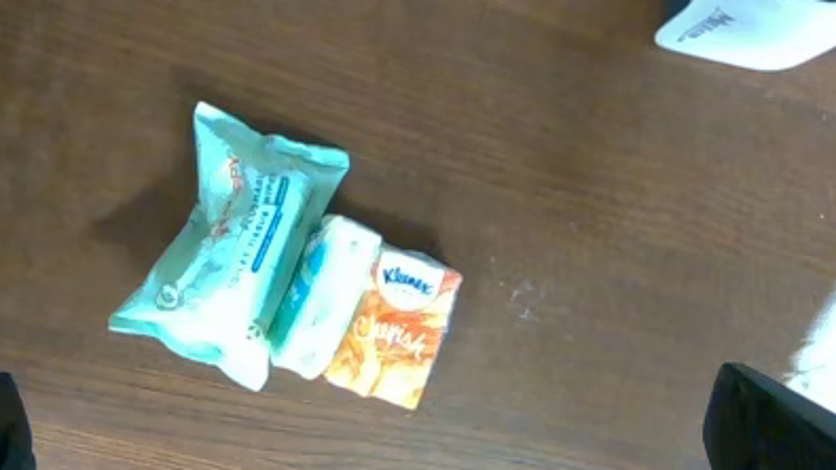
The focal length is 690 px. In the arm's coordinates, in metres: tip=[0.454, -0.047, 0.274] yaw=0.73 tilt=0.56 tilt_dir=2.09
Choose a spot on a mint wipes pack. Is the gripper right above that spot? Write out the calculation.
Mint wipes pack: at (204, 303)
Where the gripper would land: (305, 280)
Error right in the image ≈ -0.046 m
Error up in the image ≈ -0.011 m
Image right, in the arm's axes = (cos(yaw), sin(yaw)) = (cos(0.73), sin(0.73)) = (0.745, 0.667)
Image up, in the arm's axes = (-sin(yaw), cos(yaw)) = (-0.667, 0.745)
Move = error right · image right + error up · image up = -0.046 · (0.745, 0.667) + (-0.011) · (-0.667, 0.745) = (-0.027, -0.039) m
Goal = tip + move = (0.454, -0.047) + (-0.027, -0.039) = (0.427, -0.086) m
Length of the move = √((-0.027)² + (-0.039)²) = 0.047 m
Lined up (within 0.02 m)? 0.047 ≥ 0.02, so no
